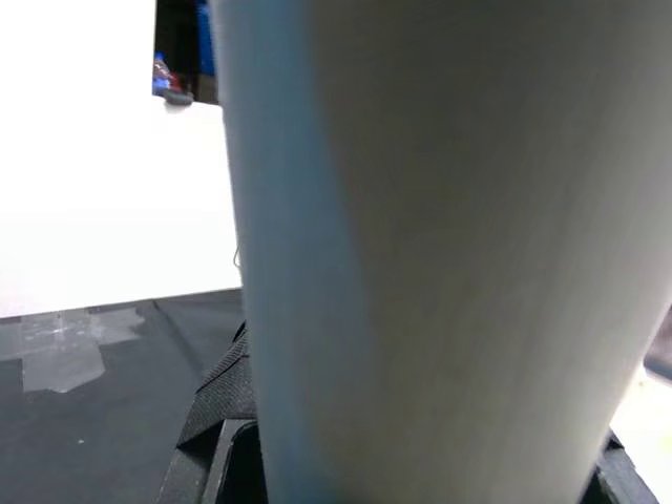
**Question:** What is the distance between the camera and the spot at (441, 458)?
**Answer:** 53 mm

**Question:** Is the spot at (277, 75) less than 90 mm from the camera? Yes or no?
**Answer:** Yes

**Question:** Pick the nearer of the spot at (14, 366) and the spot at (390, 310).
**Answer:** The spot at (390, 310)

